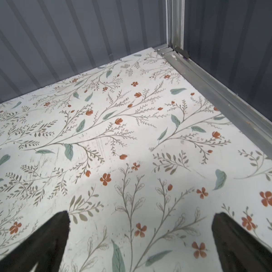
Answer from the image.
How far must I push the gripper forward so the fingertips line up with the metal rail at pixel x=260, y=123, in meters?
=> 0.174
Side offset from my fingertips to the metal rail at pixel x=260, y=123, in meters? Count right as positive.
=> 0.196
